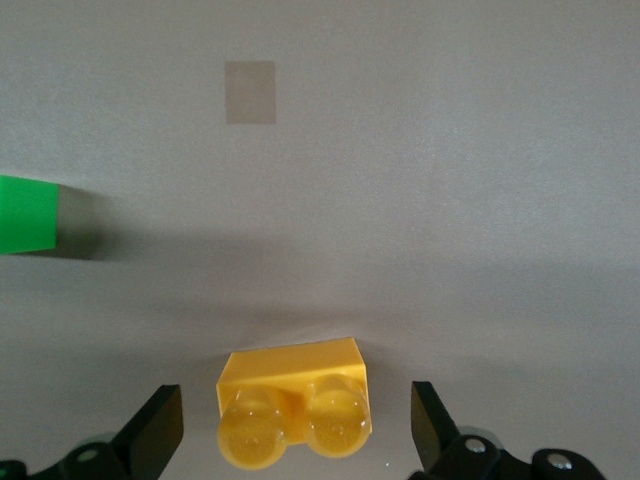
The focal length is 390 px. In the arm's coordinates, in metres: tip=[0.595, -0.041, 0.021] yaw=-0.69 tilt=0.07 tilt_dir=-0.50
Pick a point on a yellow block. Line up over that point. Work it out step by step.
Yellow block: at (295, 405)
Spot straight below the gripper: (298, 390)
Error right in the picture ≈ -0.002 m
Error up in the picture ≈ -0.004 m
Picture right, in the arm's axes = (cos(yaw), sin(yaw)) = (cos(-0.69), sin(-0.69)) = (0.771, -0.637)
Picture up, in the arm's axes = (-sin(yaw), cos(yaw)) = (0.637, 0.771)
Move = error right × picture right + error up × picture up = -0.002 × (0.771, -0.637) + (-0.004) × (0.637, 0.771) = (-0.004, -0.002) m
Goal = tip + move = (0.595, -0.041) + (-0.004, -0.002) = (0.591, -0.043) m
Distance to move = √((-0.004)² + (-0.002)²) = 0.004 m
Already lined up (within 0.02 m)? 0.004 < 0.02, so yes
